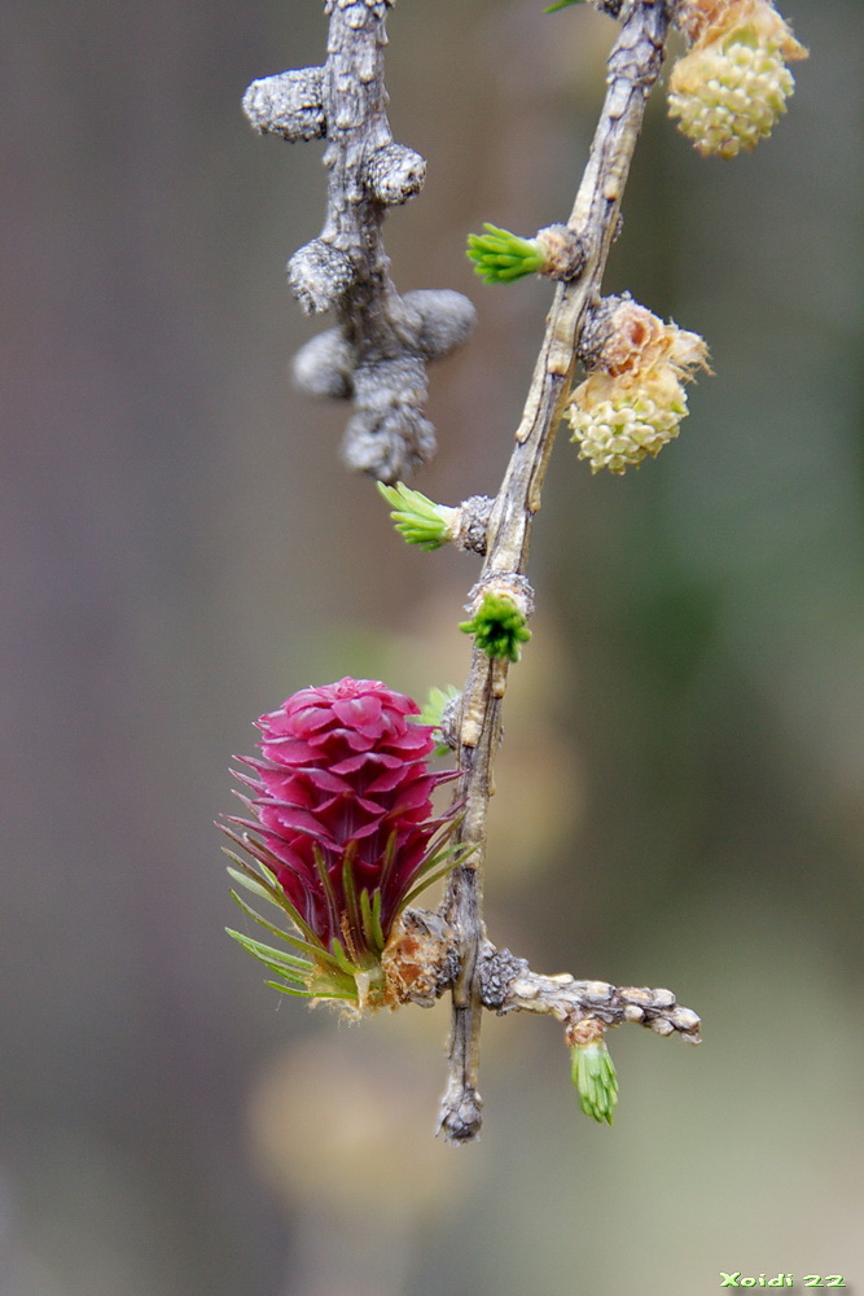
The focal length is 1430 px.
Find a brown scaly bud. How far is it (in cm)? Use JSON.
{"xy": [631, 385], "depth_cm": 8.7}
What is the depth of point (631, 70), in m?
0.088
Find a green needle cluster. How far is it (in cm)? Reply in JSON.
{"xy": [595, 1080], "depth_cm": 8.8}
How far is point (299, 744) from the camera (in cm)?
8.6
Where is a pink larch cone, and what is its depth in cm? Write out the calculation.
Position in the image: (343, 813)
Edge pixels: (341, 681), (349, 963)
Size in the image = √((349 - 341)² + (963 - 681)²) = 282 px
Real size ≈ 1.7 cm
Depth = focal length × real size / size in the image = 1430 × 1.7 / 282 = 8.6 cm
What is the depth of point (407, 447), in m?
0.099
